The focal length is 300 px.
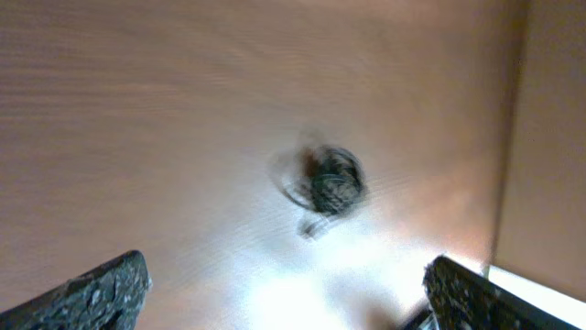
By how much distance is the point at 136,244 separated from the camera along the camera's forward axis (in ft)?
0.870

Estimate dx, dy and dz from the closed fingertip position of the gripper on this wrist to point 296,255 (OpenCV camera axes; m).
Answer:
(0.004, 0.085, 0.298)

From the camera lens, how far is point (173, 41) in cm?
25.8

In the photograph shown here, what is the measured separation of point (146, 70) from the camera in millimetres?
248

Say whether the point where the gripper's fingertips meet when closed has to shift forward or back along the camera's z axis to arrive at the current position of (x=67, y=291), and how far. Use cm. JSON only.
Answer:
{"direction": "back", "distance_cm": 3.0}

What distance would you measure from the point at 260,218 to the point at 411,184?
33.1 centimetres

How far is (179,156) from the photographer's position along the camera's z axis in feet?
0.907

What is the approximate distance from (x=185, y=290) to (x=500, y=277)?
3.412ft

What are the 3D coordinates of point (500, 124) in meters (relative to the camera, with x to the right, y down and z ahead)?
(0.559, -0.112, 0.797)

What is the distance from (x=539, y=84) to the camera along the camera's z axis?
2.592 ft

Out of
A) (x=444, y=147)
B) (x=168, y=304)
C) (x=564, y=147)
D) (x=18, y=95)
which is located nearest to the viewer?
(x=18, y=95)

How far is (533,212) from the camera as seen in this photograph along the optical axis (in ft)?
2.802

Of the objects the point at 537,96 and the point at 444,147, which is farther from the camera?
the point at 537,96

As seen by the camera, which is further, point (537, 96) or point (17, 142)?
point (537, 96)

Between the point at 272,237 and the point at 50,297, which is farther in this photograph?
the point at 272,237

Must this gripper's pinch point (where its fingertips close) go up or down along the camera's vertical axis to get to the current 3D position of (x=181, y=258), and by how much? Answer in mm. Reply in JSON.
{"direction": "down", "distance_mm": 58}

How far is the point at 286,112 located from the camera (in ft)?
1.132

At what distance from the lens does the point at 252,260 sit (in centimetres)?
34.8

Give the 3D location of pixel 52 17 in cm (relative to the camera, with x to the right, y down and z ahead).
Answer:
(-16.9, -10.4, 20.7)

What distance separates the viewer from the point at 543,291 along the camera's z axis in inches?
33.96

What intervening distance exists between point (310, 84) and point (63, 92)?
0.800 feet

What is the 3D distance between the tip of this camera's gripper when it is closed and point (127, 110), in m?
0.217

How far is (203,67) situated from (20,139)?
0.487 ft

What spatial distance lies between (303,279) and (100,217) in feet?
0.871

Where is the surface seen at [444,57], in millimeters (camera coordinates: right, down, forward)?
(284, -204, 555)

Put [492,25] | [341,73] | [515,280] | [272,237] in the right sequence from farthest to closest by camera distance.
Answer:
[515,280]
[492,25]
[341,73]
[272,237]

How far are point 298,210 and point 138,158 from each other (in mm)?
199
